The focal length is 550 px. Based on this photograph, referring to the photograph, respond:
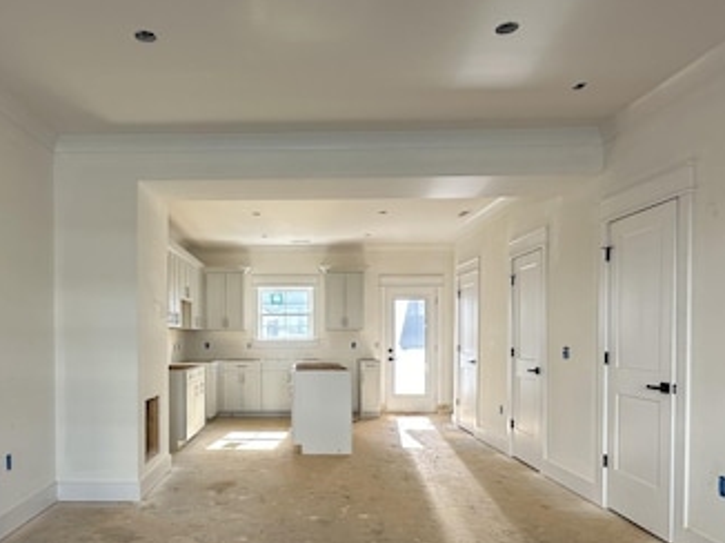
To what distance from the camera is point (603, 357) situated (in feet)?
13.2

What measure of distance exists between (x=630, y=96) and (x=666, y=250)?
0.96 m

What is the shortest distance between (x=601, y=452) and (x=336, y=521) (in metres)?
1.94

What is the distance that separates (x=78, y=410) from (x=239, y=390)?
428cm

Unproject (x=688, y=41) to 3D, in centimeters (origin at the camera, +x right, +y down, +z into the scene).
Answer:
(152, -107, 312)

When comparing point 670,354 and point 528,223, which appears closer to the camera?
point 670,354

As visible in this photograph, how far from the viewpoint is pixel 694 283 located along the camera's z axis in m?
3.29

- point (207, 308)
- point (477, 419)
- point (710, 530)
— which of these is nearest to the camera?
point (710, 530)

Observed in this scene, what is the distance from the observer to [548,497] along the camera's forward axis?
13.6 ft

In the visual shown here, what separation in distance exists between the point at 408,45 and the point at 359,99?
1.99 feet

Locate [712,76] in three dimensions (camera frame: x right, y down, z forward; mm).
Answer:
(1727, -941, 3284)

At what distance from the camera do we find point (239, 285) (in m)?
7.96

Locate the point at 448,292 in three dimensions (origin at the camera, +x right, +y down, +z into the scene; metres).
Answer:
(1.18, 0.40, 8.53)

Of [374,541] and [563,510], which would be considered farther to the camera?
[563,510]

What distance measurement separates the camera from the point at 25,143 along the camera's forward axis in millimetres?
3404

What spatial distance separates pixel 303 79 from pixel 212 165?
1113 mm

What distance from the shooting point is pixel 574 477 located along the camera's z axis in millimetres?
4297

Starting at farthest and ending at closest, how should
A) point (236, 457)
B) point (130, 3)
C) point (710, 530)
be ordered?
point (236, 457), point (710, 530), point (130, 3)

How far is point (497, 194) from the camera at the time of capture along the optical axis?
466cm

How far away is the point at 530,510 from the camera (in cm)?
381

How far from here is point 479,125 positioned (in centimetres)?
404

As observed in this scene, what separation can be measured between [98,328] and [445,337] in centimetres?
574

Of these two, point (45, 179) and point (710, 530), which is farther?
point (45, 179)
